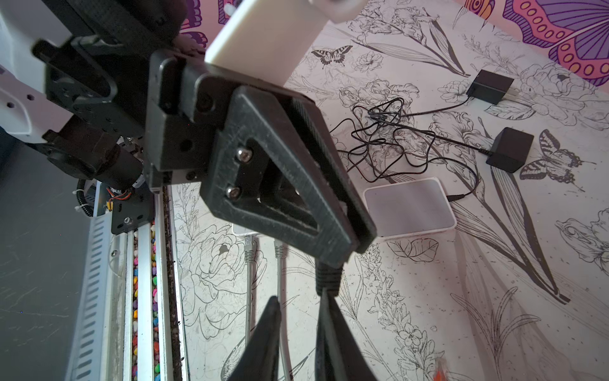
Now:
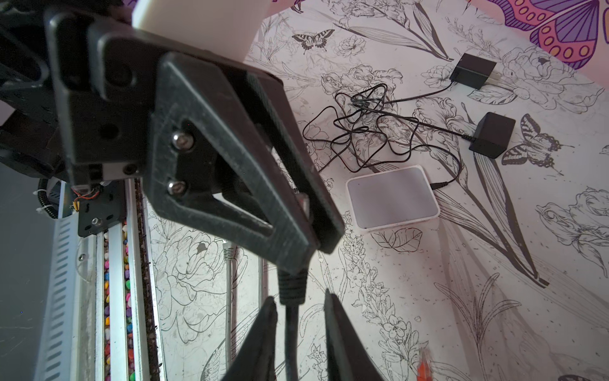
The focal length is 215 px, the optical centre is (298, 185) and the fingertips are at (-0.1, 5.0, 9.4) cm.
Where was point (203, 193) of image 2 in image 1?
[251, 198]
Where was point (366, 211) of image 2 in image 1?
[383, 220]
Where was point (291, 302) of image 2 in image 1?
[329, 294]
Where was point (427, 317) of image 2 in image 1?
[443, 327]
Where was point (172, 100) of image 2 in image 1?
[241, 123]
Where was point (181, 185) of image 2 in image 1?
[237, 190]
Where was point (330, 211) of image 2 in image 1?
[365, 217]
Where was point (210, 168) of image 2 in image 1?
[260, 177]
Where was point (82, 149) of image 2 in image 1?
[166, 159]
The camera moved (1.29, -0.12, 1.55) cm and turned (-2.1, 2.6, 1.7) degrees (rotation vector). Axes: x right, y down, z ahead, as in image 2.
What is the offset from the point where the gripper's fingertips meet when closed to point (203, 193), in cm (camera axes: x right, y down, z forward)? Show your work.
In image 1: (251, 198)
Lens distortion: small
With the camera's turn undone = (251, 198) rotated by (2.1, -2.6, -1.7) degrees = (241, 192)
Disparity in x = 241 − 203 = 38 px
Pixels from centre = 241 − 298 = -57 px
Depth = (focal length × move right − pixels from centre × move ahead) ÷ disparity = (215 × 1.29 − (-57) × 1.55) ÷ 38 = (277.35 − (-88.35)) ÷ 38 = 365.7 ÷ 38 = 9.6 cm
Right of the camera = (x − centre x) × depth ÷ focal length = (203 − 298) × 9.6 ÷ 215 = -4.2 cm
Down from the camera = (y − centre y) × depth ÷ focal length = (193 − 185) × 9.6 ÷ 215 = 0.4 cm
From the fingertips = (right, down, depth) − fingertips = (-4.2, 0.4, 9.6) − (-0.1, 5.0, 9.4) = (-4.1, -4.6, 0.2) cm
Between the fingers? no
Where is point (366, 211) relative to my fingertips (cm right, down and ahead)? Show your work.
In image 1: (383, 220)
Lens distortion: small
With the camera's turn undone = (383, 220) rotated by (2.1, -2.6, -1.7) degrees = (372, 209)
Disparity in x = 372 − 366 = 6 px, too small to triangulate
Depth ≈ 27.2 cm
Right of the camera ≈ 8.6 cm
Down from the camera ≈ 3.1 cm
From the fingertips = (right, down, depth) − fingertips = (8.6, 3.1, 27.2) − (-0.1, 5.0, 9.4) = (8.7, -1.9, 17.8) cm
Between the fingers? no
